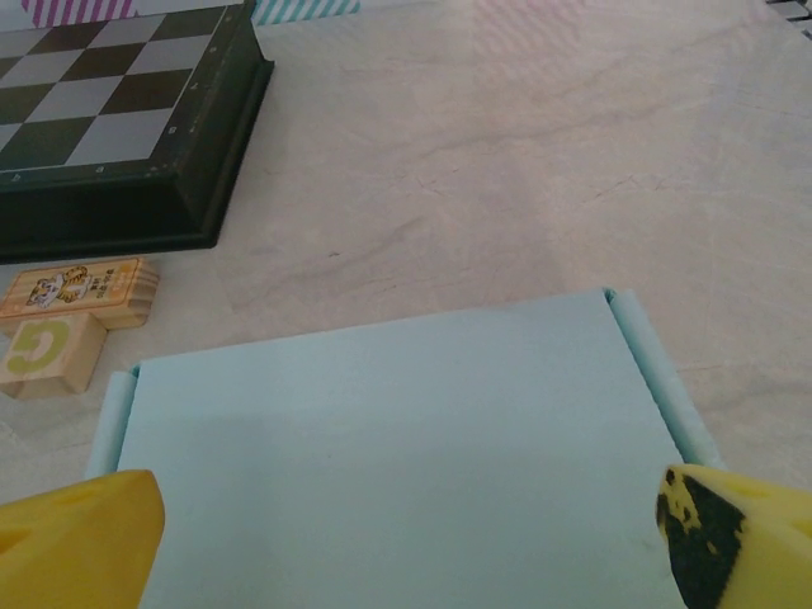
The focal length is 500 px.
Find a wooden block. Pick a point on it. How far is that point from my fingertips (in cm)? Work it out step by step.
Where the fingertips would meet: at (408, 494), depth ≈ 9.3 cm
Wooden block: at (52, 355), depth ≈ 19.0 cm
Ahead = object depth − fingertip depth = 19.0 − 9.3 = 9.7 cm
Right of the fingertips ≈ -13.5 cm
Down from the fingertips ≈ -1.6 cm
Straight-line distance = √(ahead² + right² + down²) = √(9.7² + (-13.5)² + (-1.6)²) = 16.7 cm
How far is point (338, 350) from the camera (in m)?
0.143
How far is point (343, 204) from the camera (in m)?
0.248
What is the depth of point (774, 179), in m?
0.226
